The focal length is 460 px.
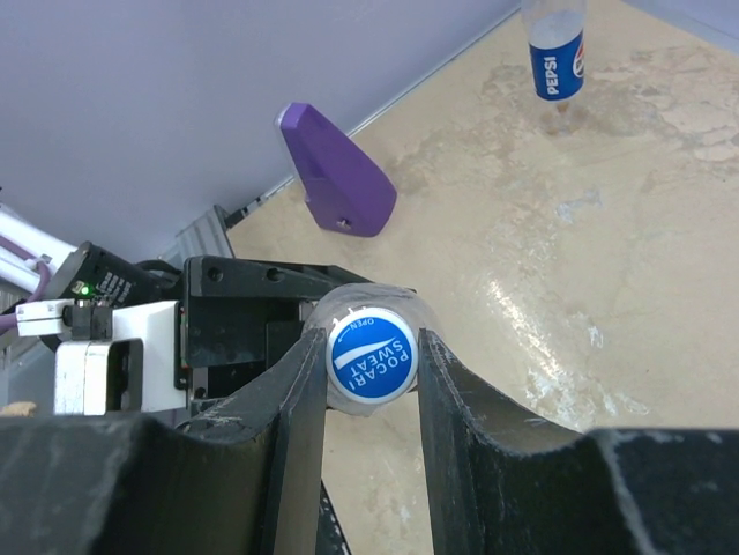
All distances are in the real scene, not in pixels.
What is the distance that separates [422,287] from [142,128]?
471mm

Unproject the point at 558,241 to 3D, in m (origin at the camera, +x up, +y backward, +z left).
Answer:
(0.052, -0.539, -0.214)

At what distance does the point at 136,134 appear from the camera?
2.178 feet

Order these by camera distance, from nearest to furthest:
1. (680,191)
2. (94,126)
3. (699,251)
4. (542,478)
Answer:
(542,478) < (699,251) < (680,191) < (94,126)

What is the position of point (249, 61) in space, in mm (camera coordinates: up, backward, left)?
(327, -662, 189)

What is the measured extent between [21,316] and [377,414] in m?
0.394

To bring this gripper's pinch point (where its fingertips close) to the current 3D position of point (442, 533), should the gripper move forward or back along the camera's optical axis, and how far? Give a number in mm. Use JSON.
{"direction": "back", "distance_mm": 54}

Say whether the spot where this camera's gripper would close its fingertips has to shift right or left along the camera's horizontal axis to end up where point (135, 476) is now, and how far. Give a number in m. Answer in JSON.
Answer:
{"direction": "left", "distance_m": 0.018}

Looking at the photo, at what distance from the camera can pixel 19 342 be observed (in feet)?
2.866

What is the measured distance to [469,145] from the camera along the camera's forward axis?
25.73 inches

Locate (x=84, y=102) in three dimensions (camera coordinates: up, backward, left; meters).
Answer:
(0.245, -0.604, 0.396)

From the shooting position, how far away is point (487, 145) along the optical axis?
641 millimetres

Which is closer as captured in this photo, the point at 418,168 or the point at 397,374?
the point at 397,374

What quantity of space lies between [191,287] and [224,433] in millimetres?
192

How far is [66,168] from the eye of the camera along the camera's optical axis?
65.4 centimetres

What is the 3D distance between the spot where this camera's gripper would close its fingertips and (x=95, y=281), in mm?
214

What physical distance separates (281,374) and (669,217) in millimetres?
534

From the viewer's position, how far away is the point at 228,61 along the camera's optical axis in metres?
0.648

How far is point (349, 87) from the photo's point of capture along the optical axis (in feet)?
2.500

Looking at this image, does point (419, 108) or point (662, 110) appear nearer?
point (662, 110)

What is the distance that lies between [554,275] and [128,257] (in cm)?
71.2

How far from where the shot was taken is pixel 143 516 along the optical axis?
3.8 cm

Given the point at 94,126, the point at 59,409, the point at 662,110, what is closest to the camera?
the point at 59,409

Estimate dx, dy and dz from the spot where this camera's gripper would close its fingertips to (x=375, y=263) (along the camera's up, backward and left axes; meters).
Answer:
(0.048, -0.482, 0.003)

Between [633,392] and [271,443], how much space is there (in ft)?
1.526

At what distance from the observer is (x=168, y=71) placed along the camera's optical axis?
2.040 feet

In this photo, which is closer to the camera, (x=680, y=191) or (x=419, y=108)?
(x=680, y=191)
